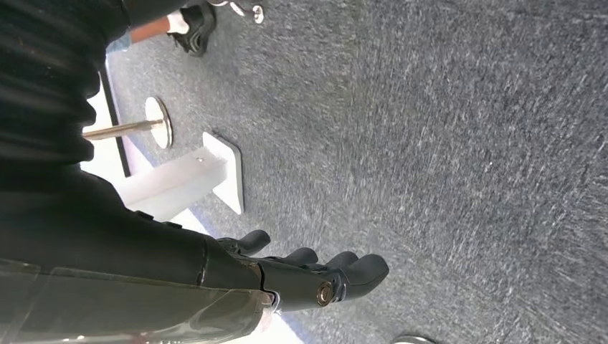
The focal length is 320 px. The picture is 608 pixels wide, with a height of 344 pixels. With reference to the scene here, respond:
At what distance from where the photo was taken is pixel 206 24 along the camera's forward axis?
49.93 inches

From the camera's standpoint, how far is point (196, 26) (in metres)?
1.275

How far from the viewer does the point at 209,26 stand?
1.277 meters

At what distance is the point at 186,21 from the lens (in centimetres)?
125.9
